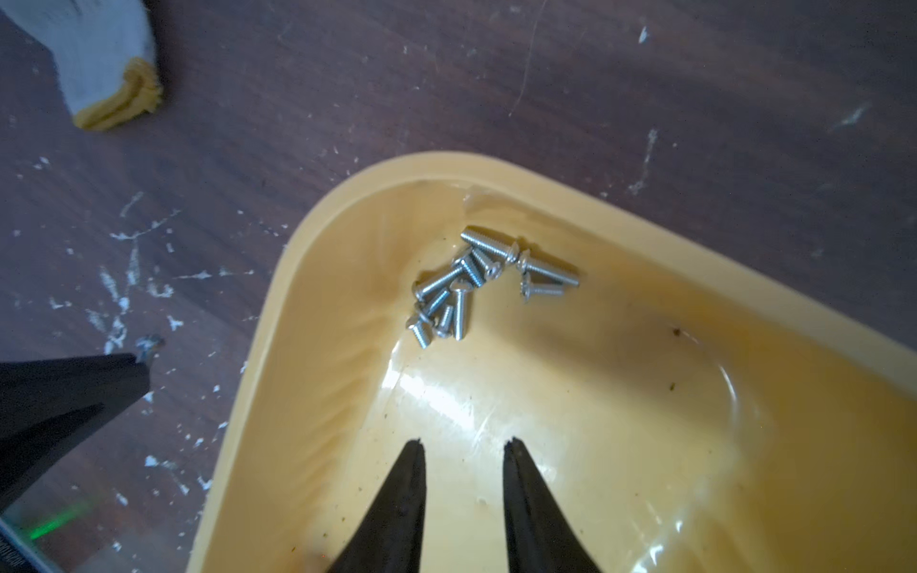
**Question:** I'm trying to aim at the longer screw at (x=437, y=281) — tell me the sideways and up/down shift. Give it in centimeters. Roughly is fine. Number only. Use signs: + is left and up.
**Answer:** [1, 3]

**Question:** How much more must the gripper move forward for its fingers to be level with the longer screw at (x=437, y=281), in centimeters? Roughly is fine. Number only.
**Answer:** 6

